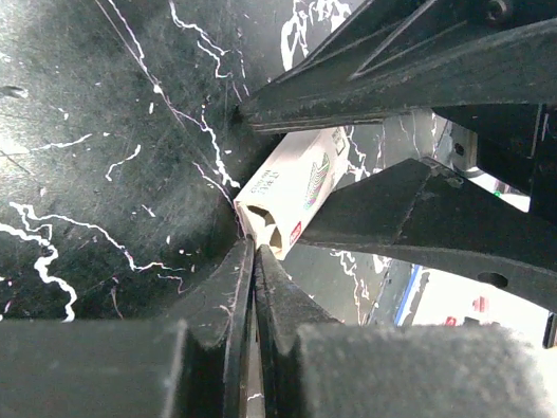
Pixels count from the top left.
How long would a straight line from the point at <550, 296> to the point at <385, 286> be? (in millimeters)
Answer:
197 mm
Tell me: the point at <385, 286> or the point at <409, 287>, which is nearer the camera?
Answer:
The point at <385, 286>
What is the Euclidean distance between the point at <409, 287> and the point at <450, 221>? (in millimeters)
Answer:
253 mm
